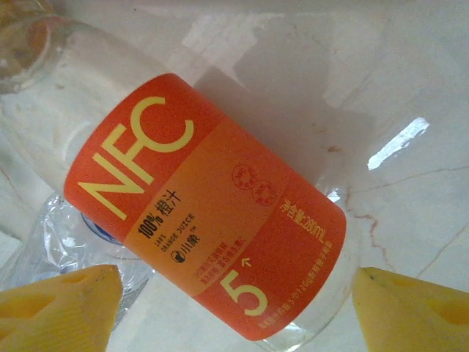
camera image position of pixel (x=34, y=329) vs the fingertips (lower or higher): Lower
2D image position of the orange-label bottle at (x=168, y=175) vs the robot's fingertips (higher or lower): Higher
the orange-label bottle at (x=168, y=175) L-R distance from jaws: Left 0.7 in
